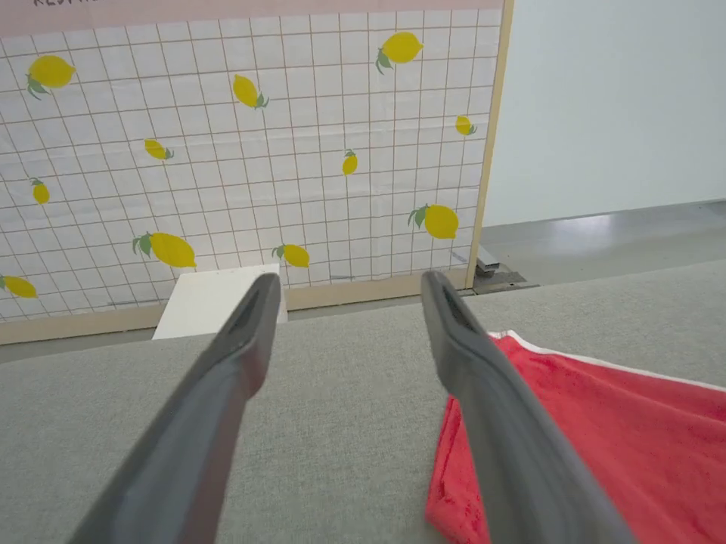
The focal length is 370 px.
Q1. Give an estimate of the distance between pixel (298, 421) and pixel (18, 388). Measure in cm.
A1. roughly 23.2cm

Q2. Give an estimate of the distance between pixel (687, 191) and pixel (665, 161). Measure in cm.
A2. roughly 17.0cm

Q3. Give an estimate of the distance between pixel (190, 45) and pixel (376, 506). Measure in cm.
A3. roughly 68.0cm

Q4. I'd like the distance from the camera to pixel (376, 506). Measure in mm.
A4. That's 190mm.

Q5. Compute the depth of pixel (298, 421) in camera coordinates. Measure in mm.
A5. That's 234mm.

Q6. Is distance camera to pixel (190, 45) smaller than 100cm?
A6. Yes.

